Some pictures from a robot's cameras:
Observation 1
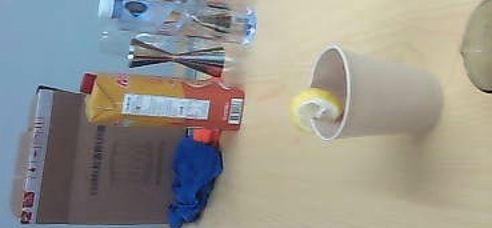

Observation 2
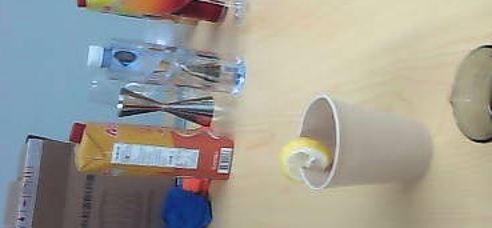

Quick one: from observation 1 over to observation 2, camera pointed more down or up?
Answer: up
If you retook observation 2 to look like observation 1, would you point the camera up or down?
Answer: down
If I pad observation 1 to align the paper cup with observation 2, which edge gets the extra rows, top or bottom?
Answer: top
